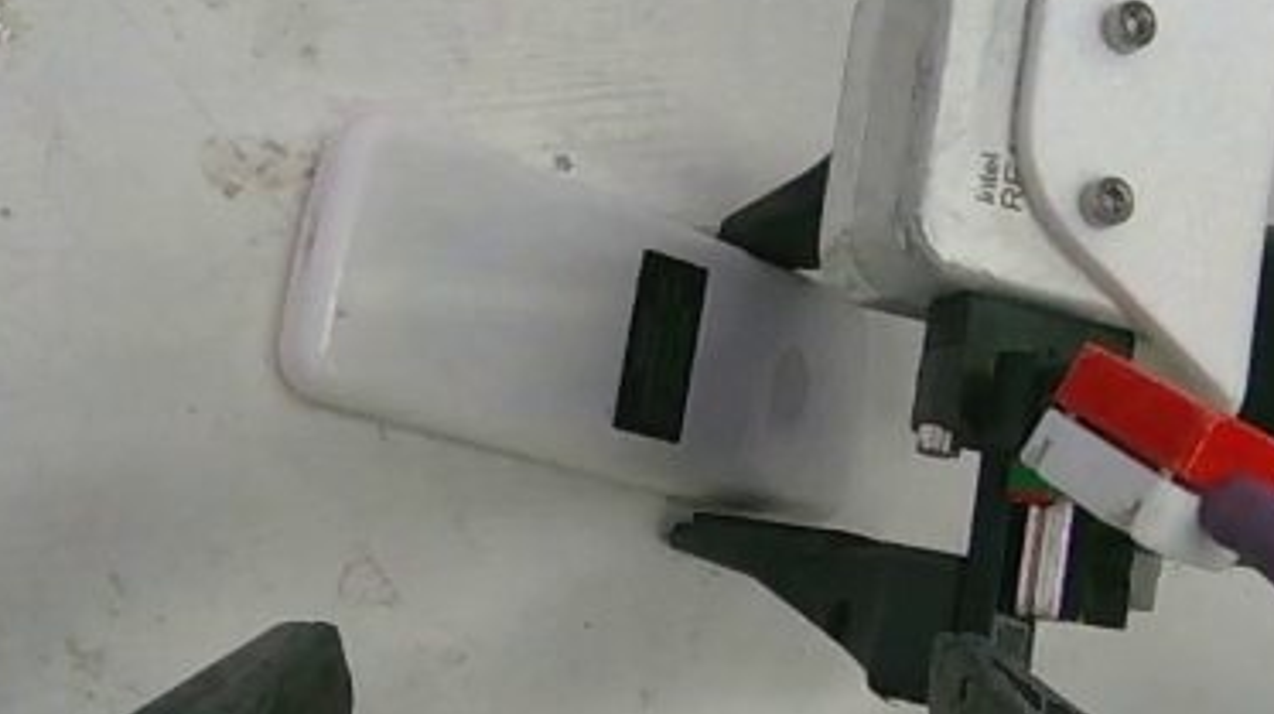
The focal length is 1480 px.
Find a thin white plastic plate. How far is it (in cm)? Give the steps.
Location: (466, 264)
Edge pixels: (547, 460), (614, 202)
Size in the image = sqrt((614 - 547)^2 + (460 - 202)^2) = 267 px
Physical size: about 5.5 cm
Depth = focal length * physical size / size in the image = 1480 * 5.5 / 267 = 30.5 cm
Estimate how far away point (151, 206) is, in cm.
25.8
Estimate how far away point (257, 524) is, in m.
0.271
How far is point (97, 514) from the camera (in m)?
0.254
